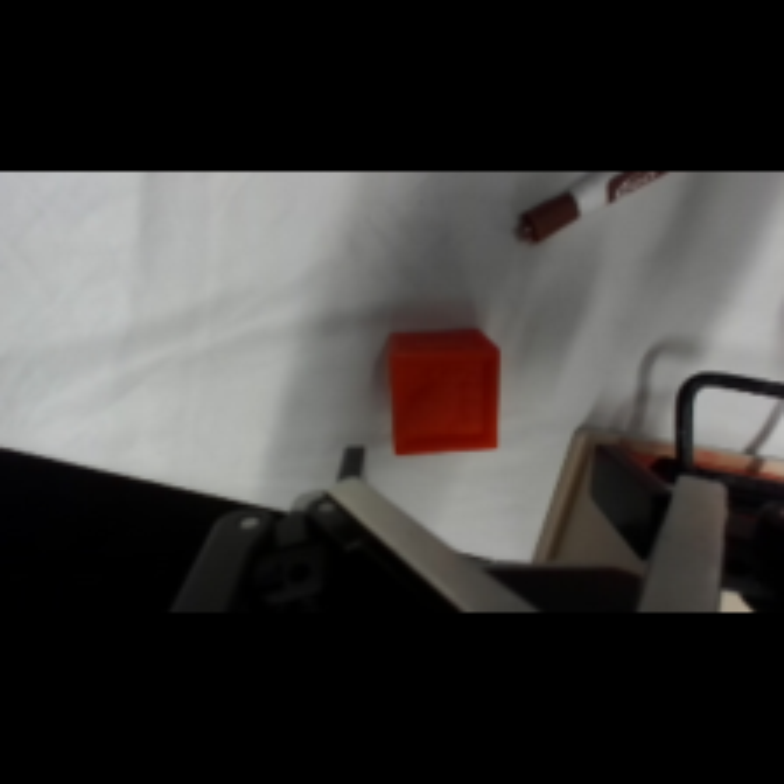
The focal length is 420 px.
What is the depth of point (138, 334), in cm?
25.3
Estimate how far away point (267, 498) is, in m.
0.292
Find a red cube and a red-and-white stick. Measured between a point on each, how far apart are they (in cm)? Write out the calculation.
Red cube: pixel (442, 390), depth: about 21.9 cm
Red-and-white stick: pixel (551, 215), depth: about 22.6 cm
Offset in the image plane: about 11.1 cm
Depth offset = 22.6 - 21.9 = 0.7 cm
Distance = sqrt(offset in the image plane^2 + depth offset^2) = sqrt(11.1^2 + 0.7^2) = 11.1 cm
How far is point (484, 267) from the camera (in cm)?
24.5
